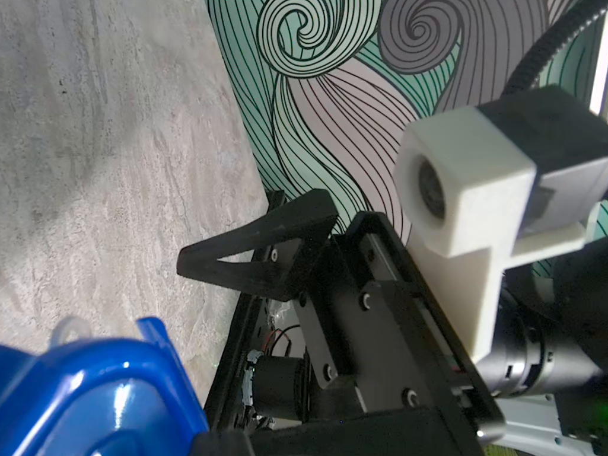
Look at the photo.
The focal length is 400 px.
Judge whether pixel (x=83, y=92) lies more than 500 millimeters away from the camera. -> no
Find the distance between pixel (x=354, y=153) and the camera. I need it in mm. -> around 642 millimeters
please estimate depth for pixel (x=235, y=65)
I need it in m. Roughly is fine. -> around 0.57 meters
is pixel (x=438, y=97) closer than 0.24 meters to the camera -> no
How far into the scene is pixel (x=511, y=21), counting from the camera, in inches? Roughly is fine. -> around 21 inches
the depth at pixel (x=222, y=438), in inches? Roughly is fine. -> around 3 inches
